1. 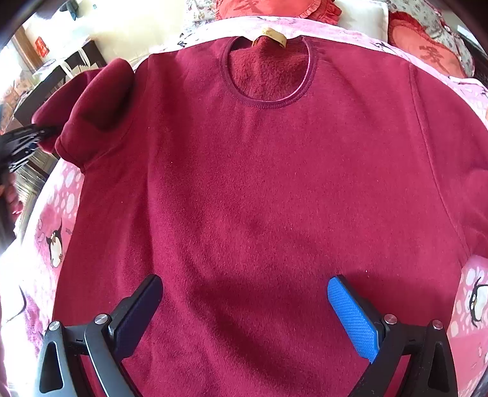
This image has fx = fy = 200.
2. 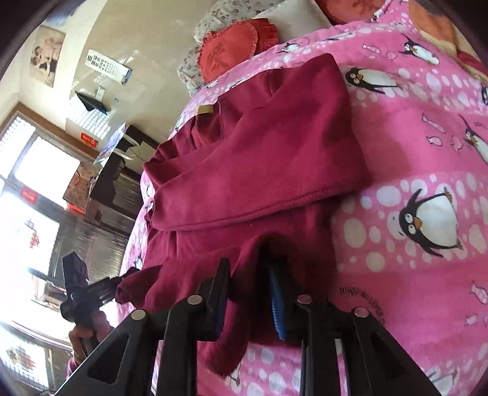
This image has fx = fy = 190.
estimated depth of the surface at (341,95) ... 12.0 cm
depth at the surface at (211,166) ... 26.0 cm
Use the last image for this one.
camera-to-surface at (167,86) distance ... 111.8 cm
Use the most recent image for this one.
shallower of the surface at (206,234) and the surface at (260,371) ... the surface at (260,371)
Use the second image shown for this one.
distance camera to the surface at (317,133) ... 12.7 cm
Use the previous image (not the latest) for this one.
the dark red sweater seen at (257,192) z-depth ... 13.7 cm
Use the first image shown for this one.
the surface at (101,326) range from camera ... 5.1 cm
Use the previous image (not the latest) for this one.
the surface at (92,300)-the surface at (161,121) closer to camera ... the surface at (92,300)
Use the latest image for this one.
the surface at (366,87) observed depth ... 11.7 cm
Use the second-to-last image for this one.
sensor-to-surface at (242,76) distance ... 16.3 cm
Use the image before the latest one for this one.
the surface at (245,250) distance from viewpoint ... 12.0 cm
